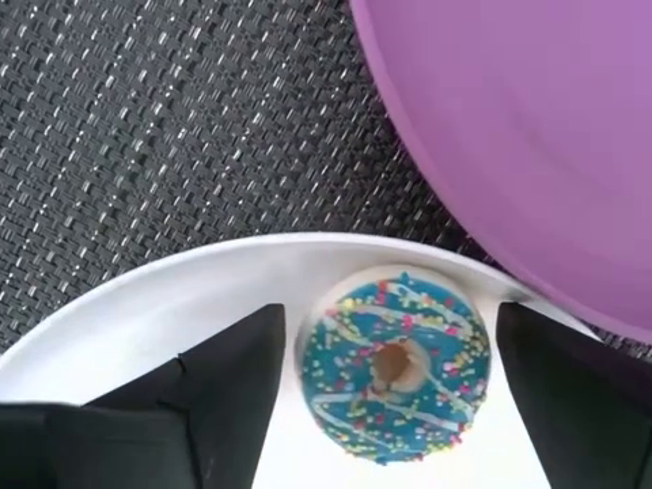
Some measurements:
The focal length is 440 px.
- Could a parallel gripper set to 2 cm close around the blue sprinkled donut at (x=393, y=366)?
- no
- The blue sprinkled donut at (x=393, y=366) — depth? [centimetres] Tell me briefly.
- It's roughly 10.1 cm from the lens.
